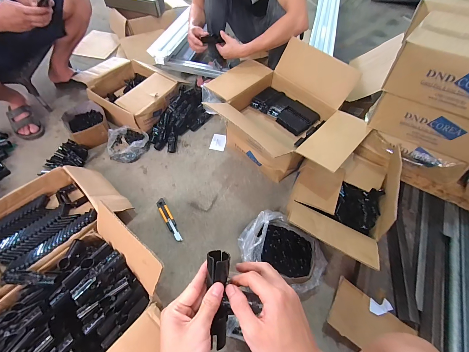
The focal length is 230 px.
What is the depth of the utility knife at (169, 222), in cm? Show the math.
Opposite edges: (158, 199), (179, 242)
Real size parallel to the image plane ≈ 17.4 cm
Size in pixels = sqrt((179 - 158)^2 + (242 - 199)^2) = 48 px
Distance = focal length * real size / size in pixels = 230 * 17.4 / 48 = 83.4 cm
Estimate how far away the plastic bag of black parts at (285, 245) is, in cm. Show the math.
Opposite edges: (244, 228), (322, 274)
Real size parallel to the image plane ≈ 29.2 cm
Size in pixels = sqrt((322 - 244)^2 + (274 - 228)^2) = 91 px
Distance = focal length * real size / size in pixels = 230 * 29.2 / 91 = 73.8 cm
